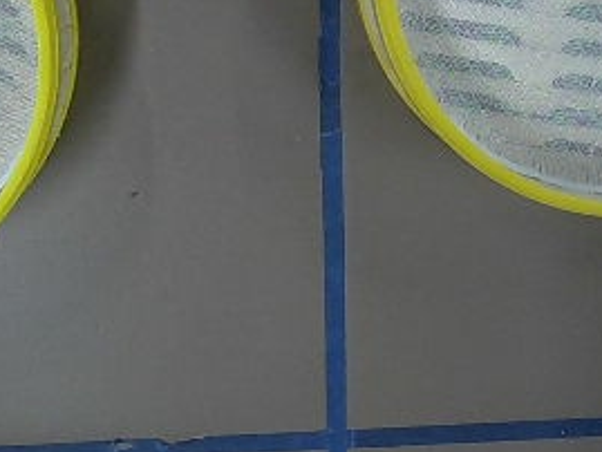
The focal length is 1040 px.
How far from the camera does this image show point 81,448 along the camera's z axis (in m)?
0.522

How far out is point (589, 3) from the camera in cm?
45.5

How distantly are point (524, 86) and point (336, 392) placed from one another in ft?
0.576

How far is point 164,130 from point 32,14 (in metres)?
0.101

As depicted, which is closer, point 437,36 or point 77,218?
point 437,36

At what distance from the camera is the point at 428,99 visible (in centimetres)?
43.6

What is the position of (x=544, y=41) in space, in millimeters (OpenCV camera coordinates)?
(107, -81, 458)

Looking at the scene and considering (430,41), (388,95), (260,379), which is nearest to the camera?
(430,41)

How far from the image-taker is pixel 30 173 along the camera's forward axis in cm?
41.9

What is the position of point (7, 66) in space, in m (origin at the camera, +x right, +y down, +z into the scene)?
(-0.124, -0.067, 0.430)

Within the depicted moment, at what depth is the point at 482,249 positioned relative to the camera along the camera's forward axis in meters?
0.509

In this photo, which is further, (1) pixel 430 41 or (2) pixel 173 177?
(2) pixel 173 177

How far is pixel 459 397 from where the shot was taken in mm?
529

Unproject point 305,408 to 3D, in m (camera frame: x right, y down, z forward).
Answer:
(0.002, 0.089, 0.525)

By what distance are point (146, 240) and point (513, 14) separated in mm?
198

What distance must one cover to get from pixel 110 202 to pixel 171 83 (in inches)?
2.50

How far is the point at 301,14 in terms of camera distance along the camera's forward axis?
18.52 inches

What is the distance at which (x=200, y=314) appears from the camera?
19.95 inches

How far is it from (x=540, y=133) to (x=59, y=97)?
0.211 meters

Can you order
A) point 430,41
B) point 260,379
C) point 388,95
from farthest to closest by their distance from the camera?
point 260,379 → point 388,95 → point 430,41

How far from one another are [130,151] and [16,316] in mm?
98

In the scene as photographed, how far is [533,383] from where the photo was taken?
1.740ft

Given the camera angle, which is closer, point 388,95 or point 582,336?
point 388,95
